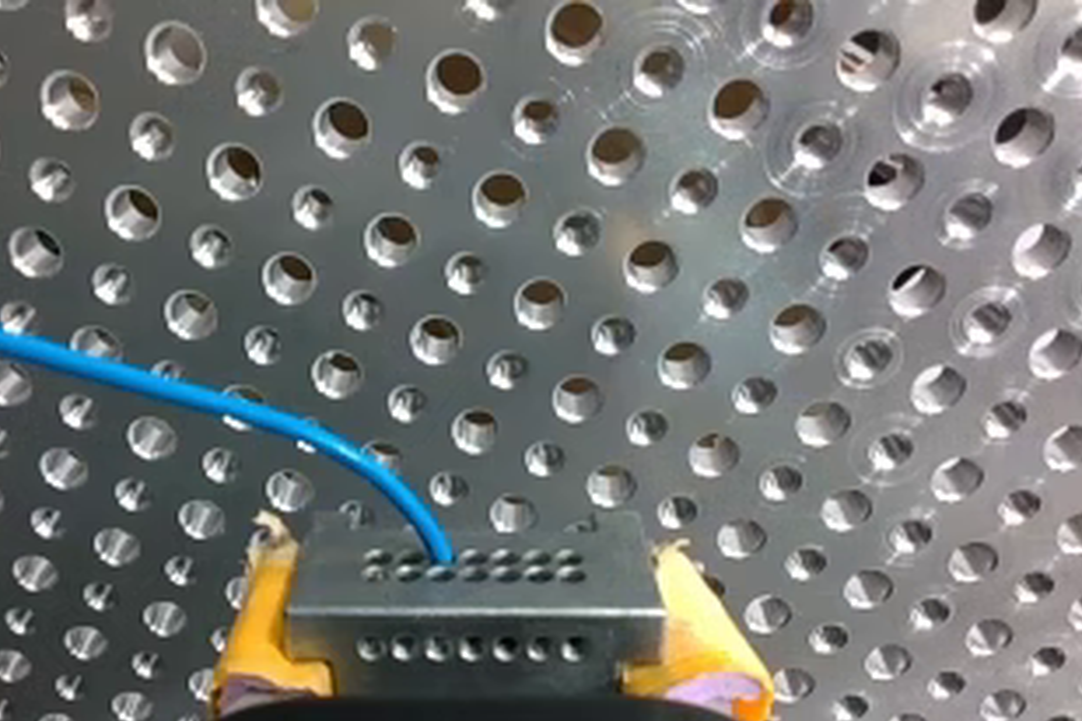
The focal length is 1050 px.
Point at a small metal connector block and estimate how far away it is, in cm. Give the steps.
Pixel: (519, 621)
Edges: (287, 612), (658, 603)
Span in the image = sqrt((658 - 287)^2 + (612 - 603)^2) = 371 px
Physical span ≈ 3.9 cm
Distance from the camera = focal length * physical span / span in the image = 1050 * 3.9 / 371 = 11.0 cm
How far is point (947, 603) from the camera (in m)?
0.212
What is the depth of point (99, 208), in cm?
18.2
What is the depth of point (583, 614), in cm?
11.0
